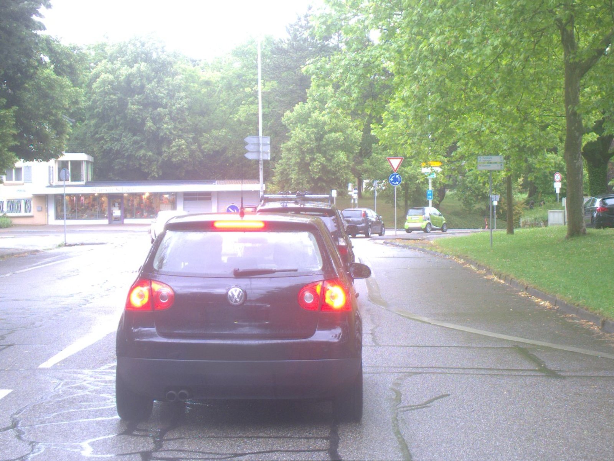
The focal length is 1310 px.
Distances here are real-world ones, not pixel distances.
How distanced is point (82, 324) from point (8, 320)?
1.76 metres

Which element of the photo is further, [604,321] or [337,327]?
[604,321]

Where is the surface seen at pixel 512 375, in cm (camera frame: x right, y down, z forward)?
(192, 134, 1231)

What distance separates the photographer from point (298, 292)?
8561mm

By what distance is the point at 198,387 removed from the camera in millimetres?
8531

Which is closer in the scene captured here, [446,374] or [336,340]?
[336,340]

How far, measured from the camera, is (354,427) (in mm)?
8888

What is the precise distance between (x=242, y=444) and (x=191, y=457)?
52 centimetres

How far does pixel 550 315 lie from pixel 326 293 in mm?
11253

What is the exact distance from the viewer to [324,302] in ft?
28.2

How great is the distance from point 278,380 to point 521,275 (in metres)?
20.0

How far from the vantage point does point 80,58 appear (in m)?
49.1

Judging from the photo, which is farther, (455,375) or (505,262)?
(505,262)

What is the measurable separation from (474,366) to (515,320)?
19.2 feet

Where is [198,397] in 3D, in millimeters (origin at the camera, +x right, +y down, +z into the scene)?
(-724, 1106, 8801)

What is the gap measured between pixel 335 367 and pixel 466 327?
28.5 ft

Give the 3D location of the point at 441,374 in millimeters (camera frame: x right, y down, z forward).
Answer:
(1249, 1325, 12216)

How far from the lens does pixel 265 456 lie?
322 inches

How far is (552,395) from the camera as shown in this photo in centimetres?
1101

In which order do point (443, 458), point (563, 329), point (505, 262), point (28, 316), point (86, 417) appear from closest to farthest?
1. point (443, 458)
2. point (86, 417)
3. point (563, 329)
4. point (28, 316)
5. point (505, 262)

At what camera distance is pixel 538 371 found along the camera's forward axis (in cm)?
1255

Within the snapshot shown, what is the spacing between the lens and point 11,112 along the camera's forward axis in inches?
1861

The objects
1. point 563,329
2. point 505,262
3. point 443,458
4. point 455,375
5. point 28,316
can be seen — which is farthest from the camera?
point 505,262
